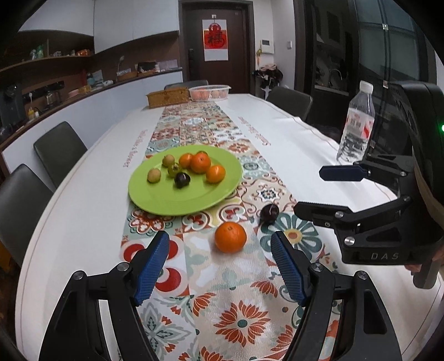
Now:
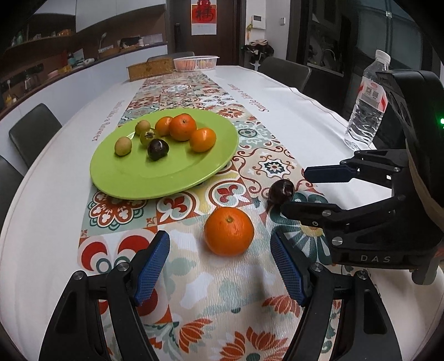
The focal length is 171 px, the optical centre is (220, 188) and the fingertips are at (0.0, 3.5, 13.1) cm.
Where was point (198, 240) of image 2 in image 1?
[210, 243]
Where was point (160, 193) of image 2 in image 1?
[184, 212]
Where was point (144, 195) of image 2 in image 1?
[172, 213]
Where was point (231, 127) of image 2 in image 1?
[237, 163]
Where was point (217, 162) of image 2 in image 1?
[226, 190]
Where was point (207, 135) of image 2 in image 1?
[218, 171]
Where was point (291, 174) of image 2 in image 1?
[281, 199]
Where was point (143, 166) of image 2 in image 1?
[171, 192]
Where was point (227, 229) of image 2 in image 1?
[228, 234]
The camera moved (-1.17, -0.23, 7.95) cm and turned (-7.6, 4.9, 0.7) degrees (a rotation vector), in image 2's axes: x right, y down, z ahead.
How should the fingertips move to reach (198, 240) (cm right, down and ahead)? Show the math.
In image 1: (210, 243)
Lens distortion: small
Corrected for the turn = (210, 243) rotated by (7.6, -4.9, -0.7) degrees = (196, 219)
Shift in y = 219 - 240 = -21 px
Pixels from centre = 219 - 188 = 31 px
Depth = (focal length * move down - pixels from centre * move ahead) / shift = (171 * (-0.23) - 31 * 7.95) / (-21) = (-39.33 - 246.45) / (-21) = -285.78 / (-21) = 13.6 cm
Right of the camera: about -1.8 cm
Down from the camera: about 4.3 cm
From the fingertips = (right, down, depth) - fingertips = (-1.8, 4.3, 13.6) - (0.0, 3.5, 13.1) = (-1.8, 0.8, 0.5) cm
If I closed now, would that point be between the fingertips? yes
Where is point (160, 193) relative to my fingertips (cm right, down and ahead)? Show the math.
In image 1: (184, 212)
Lens distortion: too large to triangulate
Depth: about 15.4 cm
Right of the camera: about -5.6 cm
Down from the camera: about 0.5 cm
From the fingertips = (right, down, depth) - fingertips = (-5.6, 0.5, 15.4) - (0.0, 3.5, 13.1) = (-5.6, -3.0, 2.3) cm
If I closed now, would that point be between the fingertips? no
